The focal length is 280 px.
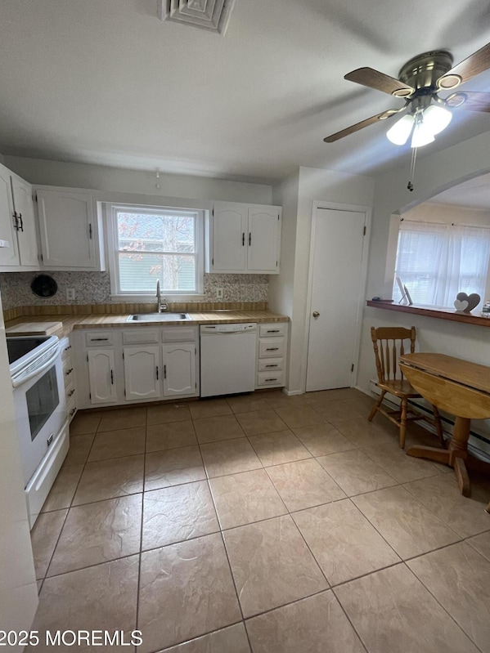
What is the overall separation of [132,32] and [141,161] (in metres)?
1.62

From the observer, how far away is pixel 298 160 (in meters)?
2.62

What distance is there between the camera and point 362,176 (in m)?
3.00

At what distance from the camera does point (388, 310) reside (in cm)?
293

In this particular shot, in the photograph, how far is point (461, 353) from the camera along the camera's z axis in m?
2.33

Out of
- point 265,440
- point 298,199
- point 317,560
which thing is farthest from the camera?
point 298,199

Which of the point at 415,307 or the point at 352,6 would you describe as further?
the point at 415,307

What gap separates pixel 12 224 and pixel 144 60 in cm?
162

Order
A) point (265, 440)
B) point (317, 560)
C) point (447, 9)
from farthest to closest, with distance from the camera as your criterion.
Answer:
point (265, 440) > point (317, 560) > point (447, 9)

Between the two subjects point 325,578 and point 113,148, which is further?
point 113,148

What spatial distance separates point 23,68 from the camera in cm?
141

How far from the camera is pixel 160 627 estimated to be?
1.12 m

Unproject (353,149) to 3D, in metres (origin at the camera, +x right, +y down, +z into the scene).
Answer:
(0.92, -1.51, 2.33)

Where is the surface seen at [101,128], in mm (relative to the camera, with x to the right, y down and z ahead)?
(-1103, -1518, 2067)

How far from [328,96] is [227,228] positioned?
1604mm

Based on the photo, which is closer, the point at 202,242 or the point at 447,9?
the point at 447,9

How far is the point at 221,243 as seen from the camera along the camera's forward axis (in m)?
3.06

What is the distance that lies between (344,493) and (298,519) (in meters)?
0.39

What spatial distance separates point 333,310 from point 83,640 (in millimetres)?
3024

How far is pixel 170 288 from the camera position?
10.9ft

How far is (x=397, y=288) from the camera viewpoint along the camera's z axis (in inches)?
155

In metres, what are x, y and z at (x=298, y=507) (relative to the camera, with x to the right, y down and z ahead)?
(0.33, 1.10, 1.70)

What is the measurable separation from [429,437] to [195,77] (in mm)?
3215
